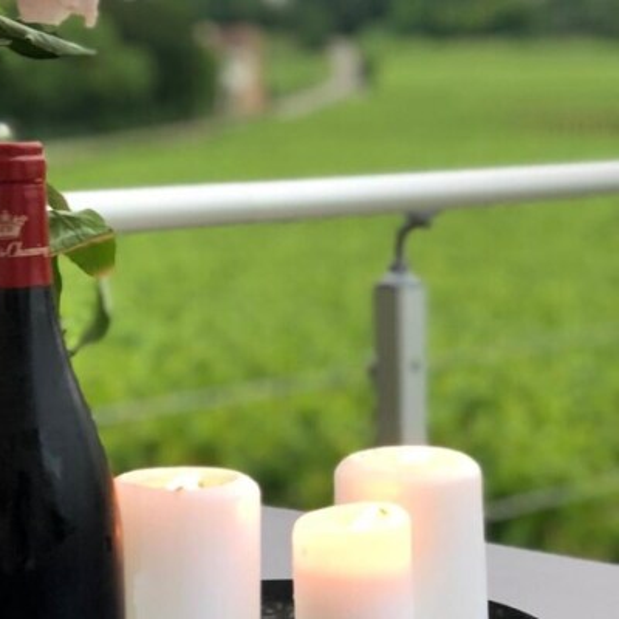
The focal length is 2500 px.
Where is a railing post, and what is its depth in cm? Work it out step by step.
Position in the image: (401, 347)
Edges: (401, 443), (413, 214)
Size in the image = √((413 - 401)² + (443 - 214)²) = 229 px
Physical size ≈ 18.5 cm
Distance from the camera = focal length · physical size / size in the image = 2500 · 18.5 / 229 = 202.0 cm
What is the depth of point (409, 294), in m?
1.986
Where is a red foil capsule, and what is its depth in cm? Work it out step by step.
Position in the image: (13, 215)
Edges: (10, 143), (16, 287)
Size in the image = √((16 - 10)² + (287 - 143)²) = 144 px
Physical size ≈ 6.4 cm
Distance from the camera = focal length · physical size / size in the image = 2500 · 6.4 / 144 = 111.1 cm
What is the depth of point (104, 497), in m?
1.154
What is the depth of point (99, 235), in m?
1.160
